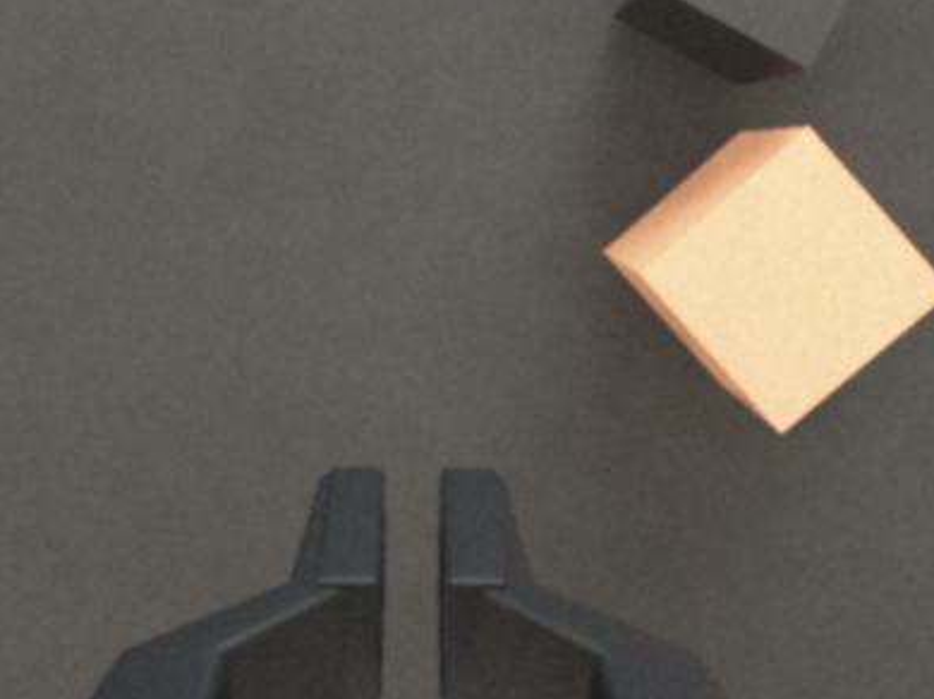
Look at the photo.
How far is the spot at (556, 530) beyond where the jaws currently end, along the gripper axis? No need to be exact.
Answer:
4 centimetres
What forward distance along the gripper's axis separates the fingertips from the spot at (580, 535)? No need to be exact.
Answer:
4 centimetres
Relative to the gripper, is the block located at (777, 271) on the left?
Answer:
No
hmm, the spot at (580, 535)... left of my hand or right?
Answer:
Right
What is the up/down distance the TCP must travel in the tool frame to align with the block located at (777, 271)? No need to be exact.
Answer:
Up 3 centimetres
Please tell me how far I should go up or down in the tool frame to center on the spot at (580, 535). No need to be exact.
Answer:
Down 4 centimetres
